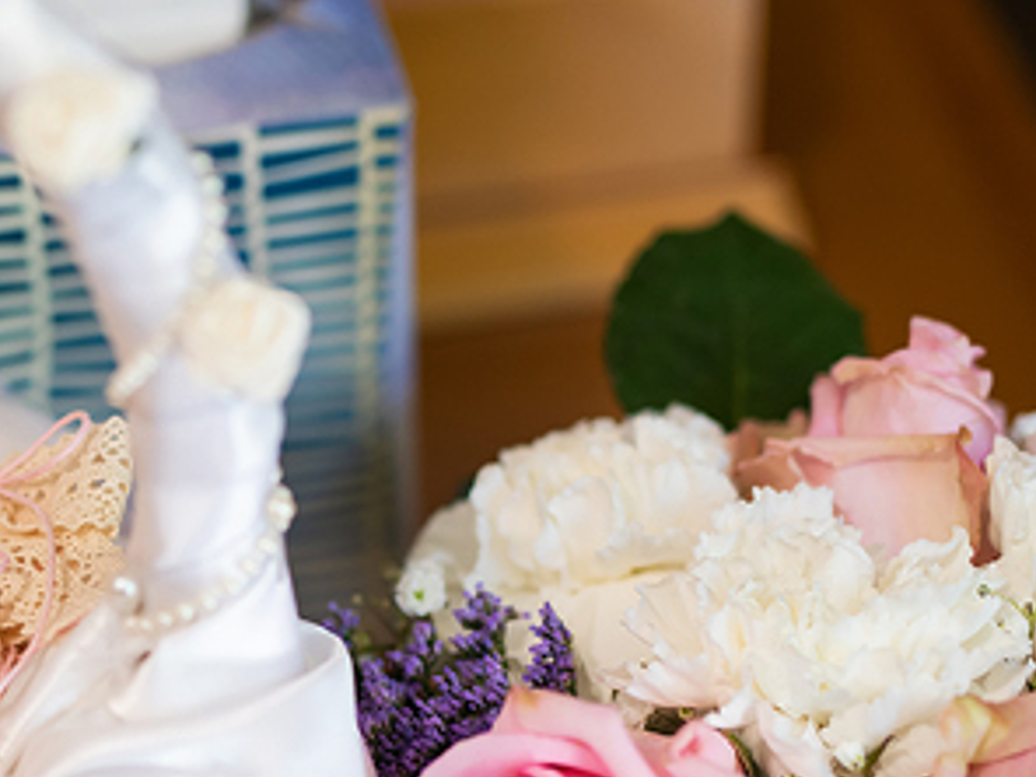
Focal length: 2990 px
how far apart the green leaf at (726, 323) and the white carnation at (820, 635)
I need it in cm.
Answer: roughly 14.3 cm
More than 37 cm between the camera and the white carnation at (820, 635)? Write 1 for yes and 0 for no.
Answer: 1
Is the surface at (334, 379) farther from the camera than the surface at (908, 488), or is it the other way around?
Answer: the surface at (334, 379)
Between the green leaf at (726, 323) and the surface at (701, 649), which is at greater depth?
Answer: the green leaf at (726, 323)
